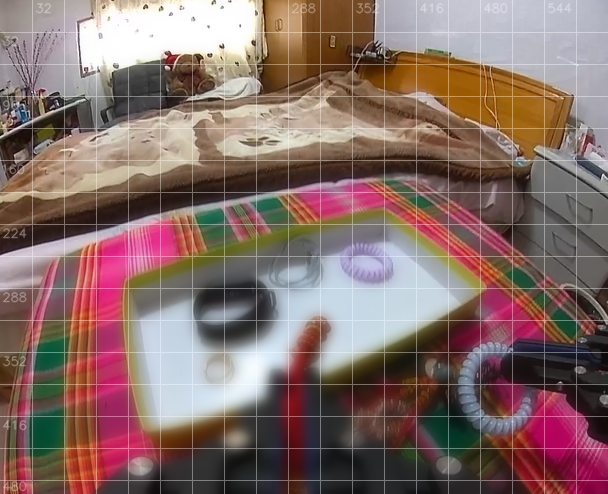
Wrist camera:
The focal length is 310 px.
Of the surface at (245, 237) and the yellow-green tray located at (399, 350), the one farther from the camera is the surface at (245, 237).
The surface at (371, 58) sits 1742 millimetres from the camera.
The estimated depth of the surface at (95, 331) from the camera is 225 millimetres.
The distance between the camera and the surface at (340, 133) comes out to 1028 millimetres.
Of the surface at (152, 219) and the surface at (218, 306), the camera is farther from the surface at (152, 219).
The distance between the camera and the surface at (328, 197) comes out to 431 millimetres.
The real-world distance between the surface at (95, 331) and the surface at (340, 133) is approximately 977 millimetres.
